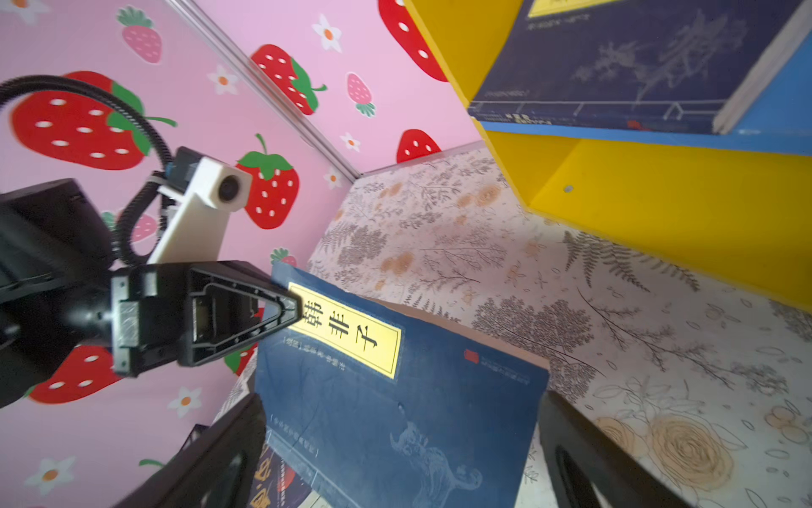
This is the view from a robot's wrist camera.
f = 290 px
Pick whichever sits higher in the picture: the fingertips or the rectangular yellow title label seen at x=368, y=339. the rectangular yellow title label seen at x=368, y=339
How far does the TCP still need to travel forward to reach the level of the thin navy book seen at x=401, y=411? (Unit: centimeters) approx. 4.8 cm
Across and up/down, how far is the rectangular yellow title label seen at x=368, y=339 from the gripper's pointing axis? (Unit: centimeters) left: 1.9 cm; down: 4.1 cm
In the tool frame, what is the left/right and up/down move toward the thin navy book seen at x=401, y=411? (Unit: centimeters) right: 0.2 cm; down: 6.9 cm
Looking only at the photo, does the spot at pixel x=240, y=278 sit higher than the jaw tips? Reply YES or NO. YES
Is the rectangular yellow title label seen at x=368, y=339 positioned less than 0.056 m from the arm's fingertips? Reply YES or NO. NO
